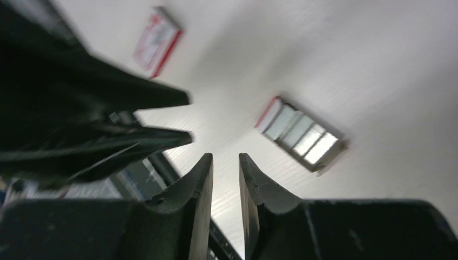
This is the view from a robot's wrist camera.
the small white-and-red box at 162,32 offset from gripper (L/R): Left: 66 millimetres.
the small white-and-red box at 162,32 depth value: 241 millimetres.
